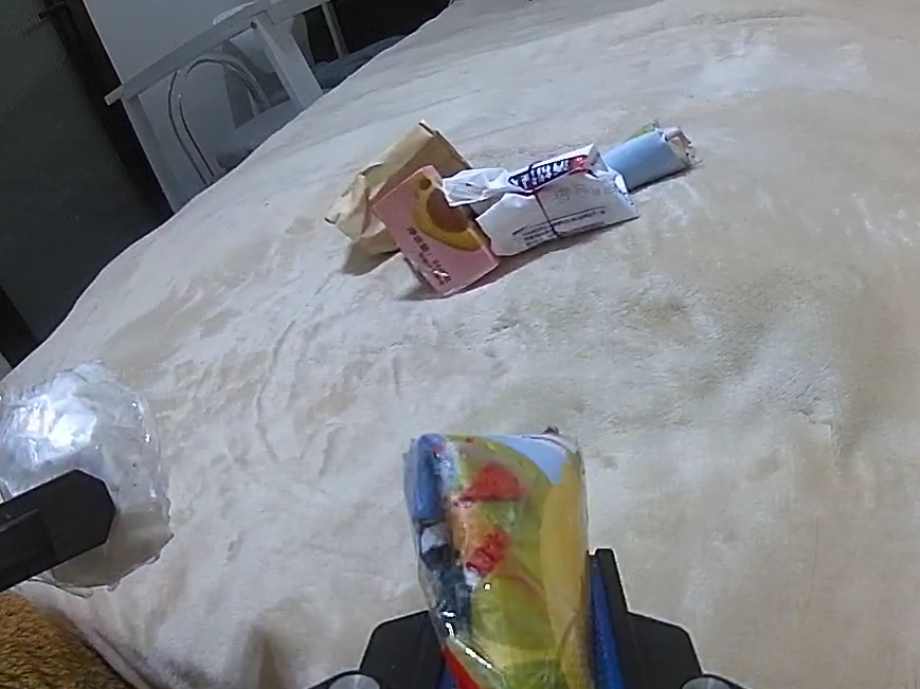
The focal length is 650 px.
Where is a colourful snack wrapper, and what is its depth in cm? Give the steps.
Position in the image: (494, 507)
Edge pixels: (441, 638), (589, 625)
Apparent span = √((589 − 441)² + (638 − 625)²) = 149 px
True span ≈ 2.0 cm
Depth = focal length × true span / apparent span = 650 × 2.0 / 149 = 8.7 cm
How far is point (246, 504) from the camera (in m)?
0.28
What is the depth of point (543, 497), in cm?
8.9
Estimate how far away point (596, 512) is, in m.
0.22
